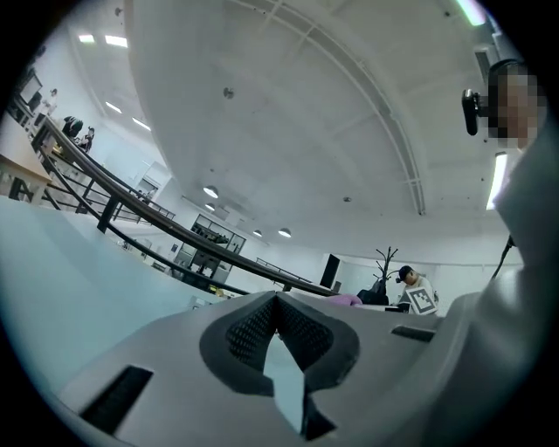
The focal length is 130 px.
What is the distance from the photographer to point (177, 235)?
591mm

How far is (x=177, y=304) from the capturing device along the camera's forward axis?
406mm
